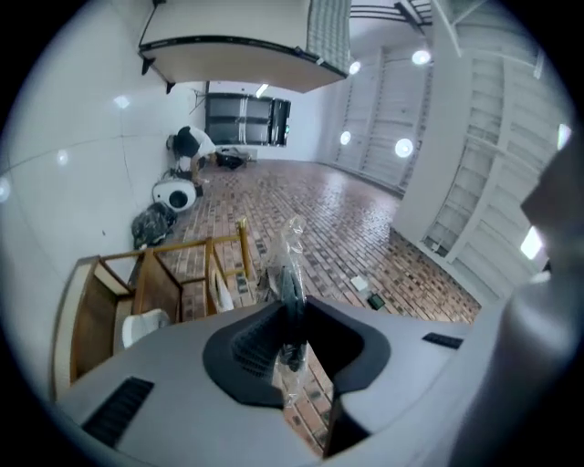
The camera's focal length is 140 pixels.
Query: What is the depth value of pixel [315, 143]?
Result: 5.41 m
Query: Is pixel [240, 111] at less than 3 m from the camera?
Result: no
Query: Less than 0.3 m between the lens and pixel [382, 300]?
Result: no
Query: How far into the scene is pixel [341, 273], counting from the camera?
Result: 0.86 m
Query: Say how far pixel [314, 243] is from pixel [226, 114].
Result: 5.47 m
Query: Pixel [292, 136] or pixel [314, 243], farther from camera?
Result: pixel [292, 136]
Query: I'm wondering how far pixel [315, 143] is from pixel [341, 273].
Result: 6.14 m
